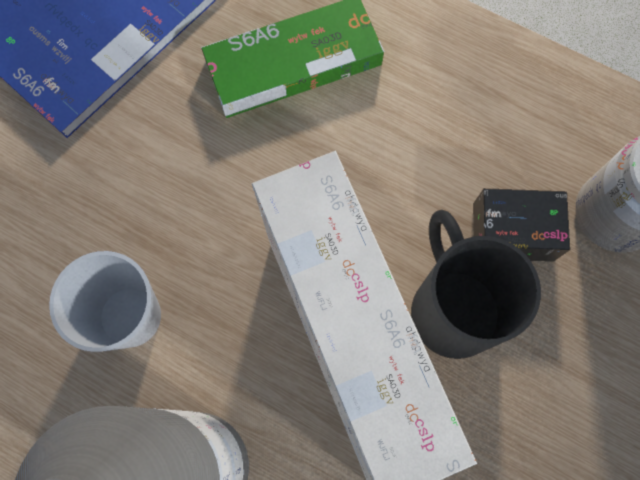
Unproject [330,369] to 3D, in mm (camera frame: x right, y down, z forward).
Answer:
(6, 78, 406)

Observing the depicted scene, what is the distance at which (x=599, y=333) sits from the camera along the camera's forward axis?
56.9cm

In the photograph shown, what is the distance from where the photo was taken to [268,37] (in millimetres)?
616

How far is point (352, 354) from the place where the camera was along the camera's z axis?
1.340ft

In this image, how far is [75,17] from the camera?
2.084 feet

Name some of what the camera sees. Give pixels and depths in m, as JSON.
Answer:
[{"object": "cup", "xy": [104, 303], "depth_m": 0.573}, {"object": "mug", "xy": [473, 292], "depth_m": 0.575}]

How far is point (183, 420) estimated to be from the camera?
388mm

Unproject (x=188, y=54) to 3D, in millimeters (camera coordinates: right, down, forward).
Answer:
(-125, -176, 641)

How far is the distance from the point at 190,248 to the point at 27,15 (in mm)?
277

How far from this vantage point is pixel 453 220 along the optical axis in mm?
494

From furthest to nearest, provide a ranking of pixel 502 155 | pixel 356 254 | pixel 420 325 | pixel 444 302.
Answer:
1. pixel 502 155
2. pixel 444 302
3. pixel 420 325
4. pixel 356 254

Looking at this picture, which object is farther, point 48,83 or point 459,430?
point 48,83

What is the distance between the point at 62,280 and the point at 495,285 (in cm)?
34.1

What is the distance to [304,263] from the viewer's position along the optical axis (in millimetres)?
423

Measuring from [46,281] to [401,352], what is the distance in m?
0.338

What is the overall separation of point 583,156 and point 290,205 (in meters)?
0.318

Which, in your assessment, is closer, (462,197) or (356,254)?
(356,254)

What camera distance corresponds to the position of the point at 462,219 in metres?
0.596
